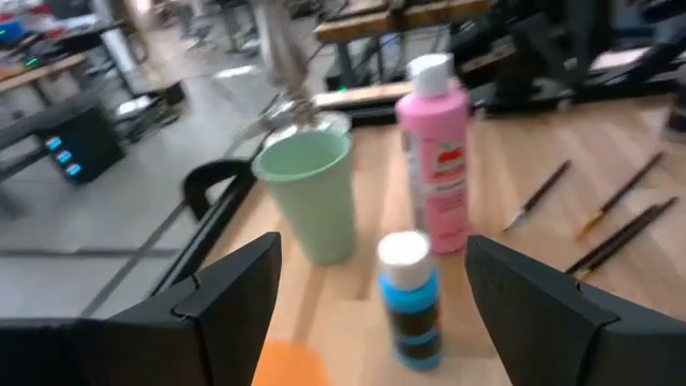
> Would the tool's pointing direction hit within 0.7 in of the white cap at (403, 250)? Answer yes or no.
No
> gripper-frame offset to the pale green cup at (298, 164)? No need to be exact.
The fingertips will meet the pale green cup at (298, 164) after a gripper-frame move of 5 cm to the left, 3 cm down and 22 cm forward.
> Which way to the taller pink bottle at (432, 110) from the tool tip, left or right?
Compared with the jaws, the taller pink bottle at (432, 110) is off to the right.
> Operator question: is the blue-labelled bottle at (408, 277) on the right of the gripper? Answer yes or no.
Yes
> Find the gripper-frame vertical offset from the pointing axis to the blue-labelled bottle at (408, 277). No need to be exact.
The gripper's vertical error to the blue-labelled bottle at (408, 277), expressed in its own frame, is 5 cm down.
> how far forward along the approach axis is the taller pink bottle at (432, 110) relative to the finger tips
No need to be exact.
Along where the gripper points, the separation between its tips and the taller pink bottle at (432, 110) is 15 cm.
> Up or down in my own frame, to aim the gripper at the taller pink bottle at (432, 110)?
To aim directly at the taller pink bottle at (432, 110), the end effector must shift, in its own frame, up.
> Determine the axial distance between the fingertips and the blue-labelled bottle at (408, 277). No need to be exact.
Projected onto the approach axis, the distance from the fingertips to the blue-labelled bottle at (408, 277) comes to 6 cm.
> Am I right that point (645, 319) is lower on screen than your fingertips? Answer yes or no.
Yes.
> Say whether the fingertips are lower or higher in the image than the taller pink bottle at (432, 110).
The fingertips are lower in the image.
